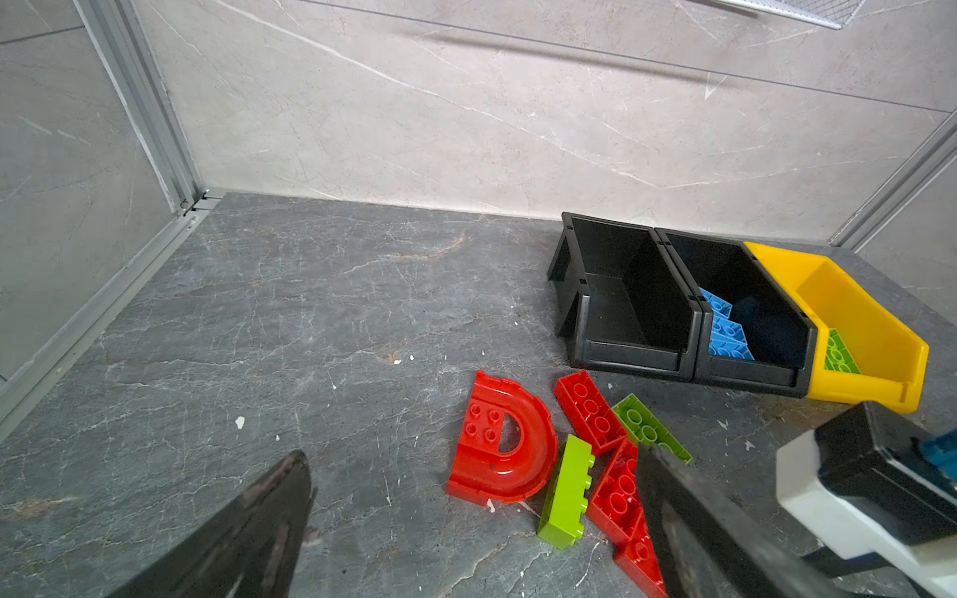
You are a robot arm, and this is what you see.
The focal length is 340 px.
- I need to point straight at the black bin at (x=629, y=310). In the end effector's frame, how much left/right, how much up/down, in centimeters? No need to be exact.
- Right by 20 centimeters; down by 13 centimeters
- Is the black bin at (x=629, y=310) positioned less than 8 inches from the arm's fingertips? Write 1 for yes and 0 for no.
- 0
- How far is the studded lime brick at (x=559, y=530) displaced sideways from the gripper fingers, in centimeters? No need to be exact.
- Right by 5 centimeters
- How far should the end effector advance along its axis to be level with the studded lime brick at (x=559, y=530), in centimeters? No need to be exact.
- 7 centimeters
